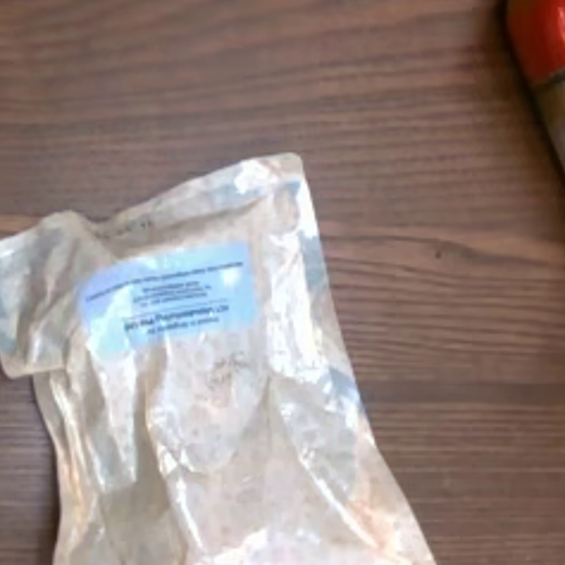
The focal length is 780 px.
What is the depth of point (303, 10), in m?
0.37
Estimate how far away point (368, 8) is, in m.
0.38
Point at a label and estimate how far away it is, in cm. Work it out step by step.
Position in the image: (175, 294)
Edge pixels: (83, 315), (251, 280)
Size in the image = sqrt((251 - 83)**2 + (315 - 280)**2) = 172 px
Real size ~ 7.2 cm
Distance = focal length * real size / size in the image = 780 * 7.2 / 172 = 32.7 cm
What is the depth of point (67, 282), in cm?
30.5
